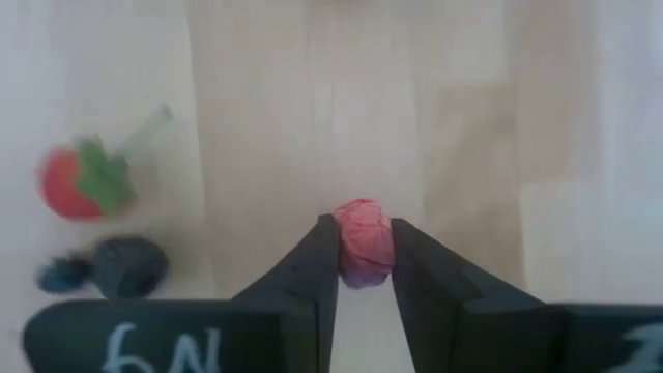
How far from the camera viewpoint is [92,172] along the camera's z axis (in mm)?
117

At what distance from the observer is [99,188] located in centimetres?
11.6

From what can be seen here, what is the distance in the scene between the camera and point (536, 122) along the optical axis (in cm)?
16.1

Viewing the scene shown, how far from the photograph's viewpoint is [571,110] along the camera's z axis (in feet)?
0.540

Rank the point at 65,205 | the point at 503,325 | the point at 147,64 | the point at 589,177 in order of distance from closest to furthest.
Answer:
the point at 503,325, the point at 65,205, the point at 147,64, the point at 589,177

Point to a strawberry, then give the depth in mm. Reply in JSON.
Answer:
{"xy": [77, 181], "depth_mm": 115}

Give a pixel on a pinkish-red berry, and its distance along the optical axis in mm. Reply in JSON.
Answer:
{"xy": [362, 240], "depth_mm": 99}

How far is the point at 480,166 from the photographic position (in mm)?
155

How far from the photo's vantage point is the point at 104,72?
13.3 centimetres

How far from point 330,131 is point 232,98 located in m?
0.043

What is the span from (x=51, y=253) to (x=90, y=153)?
0.040 m

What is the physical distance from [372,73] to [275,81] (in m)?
0.043

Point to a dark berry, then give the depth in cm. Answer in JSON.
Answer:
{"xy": [123, 263], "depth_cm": 11.3}

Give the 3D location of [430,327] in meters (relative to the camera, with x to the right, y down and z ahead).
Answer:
(0.022, 0.031, 0.074)

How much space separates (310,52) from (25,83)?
11.2 centimetres

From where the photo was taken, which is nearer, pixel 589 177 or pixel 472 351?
pixel 472 351

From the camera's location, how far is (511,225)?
0.155 meters

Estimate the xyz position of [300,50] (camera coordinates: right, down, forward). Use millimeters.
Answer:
(-12, -59, 146)

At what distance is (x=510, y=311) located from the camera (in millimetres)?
54

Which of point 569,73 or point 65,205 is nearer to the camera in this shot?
point 65,205
